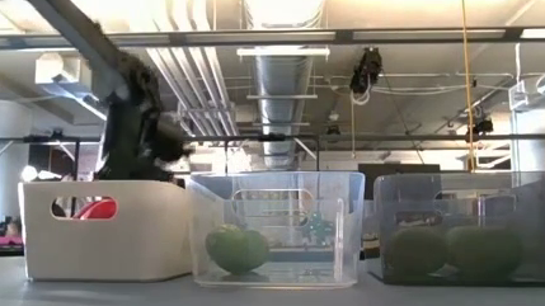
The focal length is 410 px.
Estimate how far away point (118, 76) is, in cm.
62.7
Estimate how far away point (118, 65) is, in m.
0.629
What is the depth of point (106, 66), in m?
0.624
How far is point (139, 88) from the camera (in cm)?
64.7
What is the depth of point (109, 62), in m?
0.625
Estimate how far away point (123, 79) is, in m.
0.629
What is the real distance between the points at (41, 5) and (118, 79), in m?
0.134
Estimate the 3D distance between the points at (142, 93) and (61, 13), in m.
0.152
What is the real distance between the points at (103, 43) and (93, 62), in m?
0.033
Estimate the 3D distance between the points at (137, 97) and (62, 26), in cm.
13.7
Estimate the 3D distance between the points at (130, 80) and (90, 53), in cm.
6.5
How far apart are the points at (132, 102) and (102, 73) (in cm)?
6.1
